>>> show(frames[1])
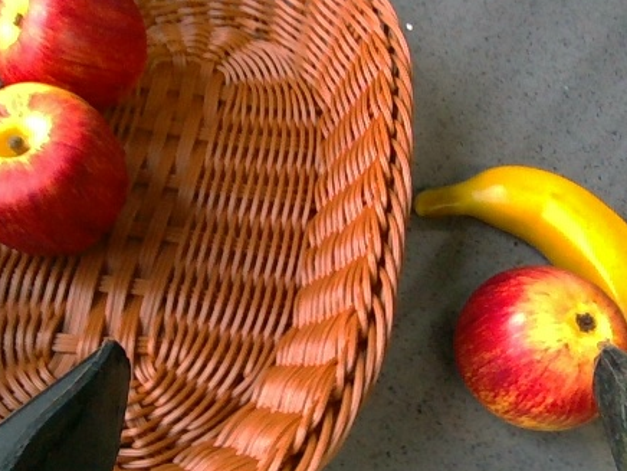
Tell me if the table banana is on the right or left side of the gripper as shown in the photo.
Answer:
right
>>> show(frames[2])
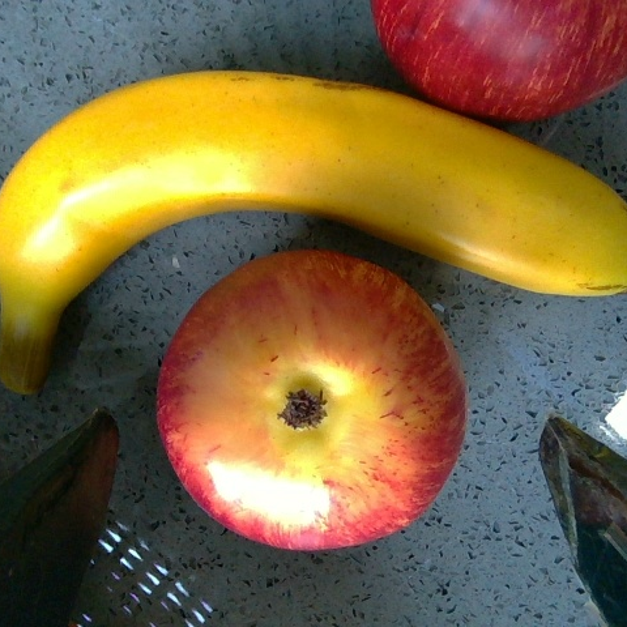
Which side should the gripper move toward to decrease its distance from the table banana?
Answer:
left
